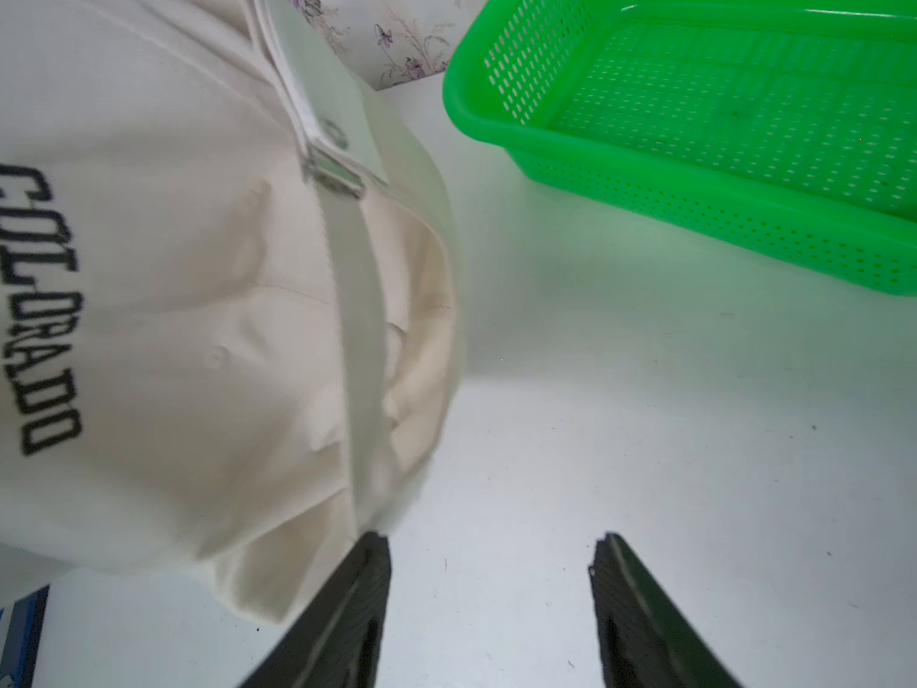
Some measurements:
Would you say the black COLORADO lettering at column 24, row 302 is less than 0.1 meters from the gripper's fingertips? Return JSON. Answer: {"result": false}
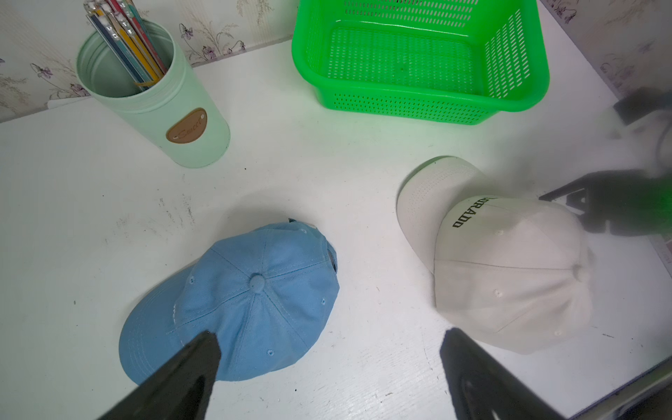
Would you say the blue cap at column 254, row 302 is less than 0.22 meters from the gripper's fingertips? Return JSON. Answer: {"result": true}
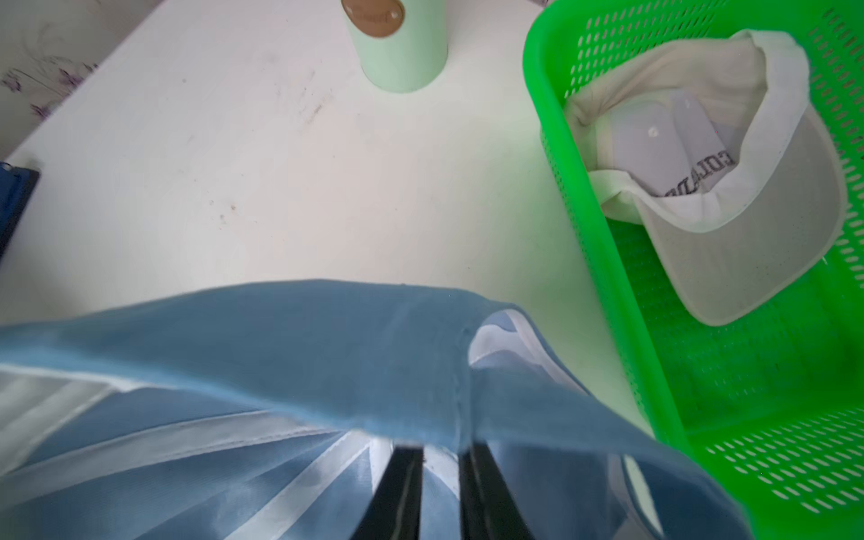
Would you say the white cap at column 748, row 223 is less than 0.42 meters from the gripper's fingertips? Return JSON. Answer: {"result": true}
